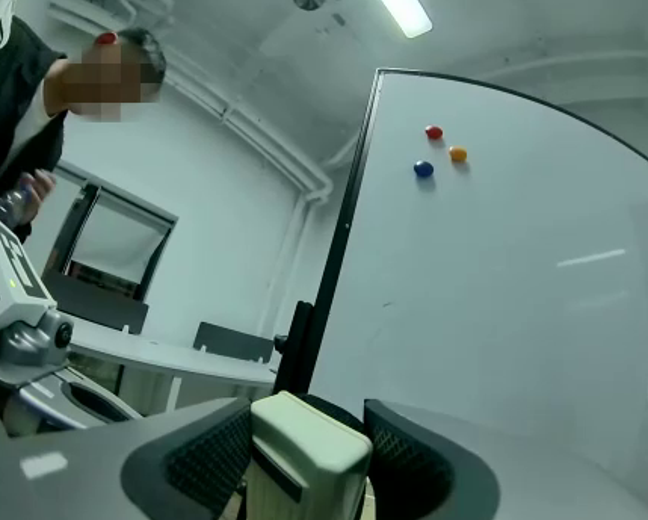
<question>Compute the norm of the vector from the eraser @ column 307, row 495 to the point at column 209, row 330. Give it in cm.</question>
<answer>Best guess: 199.9 cm.</answer>
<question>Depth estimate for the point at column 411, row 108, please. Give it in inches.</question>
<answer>Roughly 15.6 in.</answer>
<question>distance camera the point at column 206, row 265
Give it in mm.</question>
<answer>Depth: 1891 mm.</answer>
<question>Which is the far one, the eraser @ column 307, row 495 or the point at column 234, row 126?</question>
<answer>The point at column 234, row 126 is further.</answer>
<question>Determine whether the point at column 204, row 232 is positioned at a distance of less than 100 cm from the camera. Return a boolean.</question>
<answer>false</answer>
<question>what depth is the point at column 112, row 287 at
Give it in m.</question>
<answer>Maybe 1.480 m.</answer>
